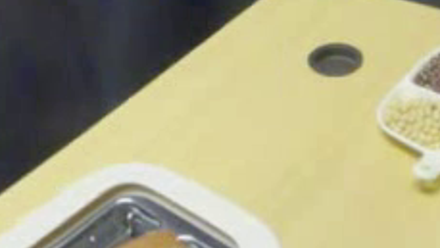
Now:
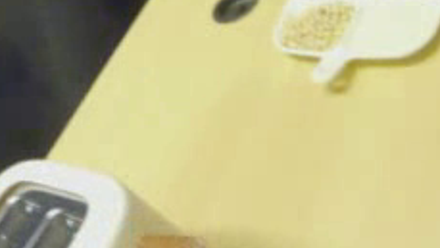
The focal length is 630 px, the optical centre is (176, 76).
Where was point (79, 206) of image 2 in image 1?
[219, 244]
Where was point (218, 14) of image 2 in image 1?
[313, 60]
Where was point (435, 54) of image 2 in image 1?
out of view
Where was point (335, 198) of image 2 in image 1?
out of view
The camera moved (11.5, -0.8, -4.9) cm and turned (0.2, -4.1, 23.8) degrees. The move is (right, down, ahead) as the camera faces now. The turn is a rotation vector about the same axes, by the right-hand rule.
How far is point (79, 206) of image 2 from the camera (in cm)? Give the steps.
In image 1: (219, 244)
Lens distortion: too large to triangulate
Depth ≈ 29.9 cm
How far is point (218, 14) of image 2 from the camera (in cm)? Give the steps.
In image 1: (313, 60)
Lens distortion: too large to triangulate
Depth ≈ 67.2 cm
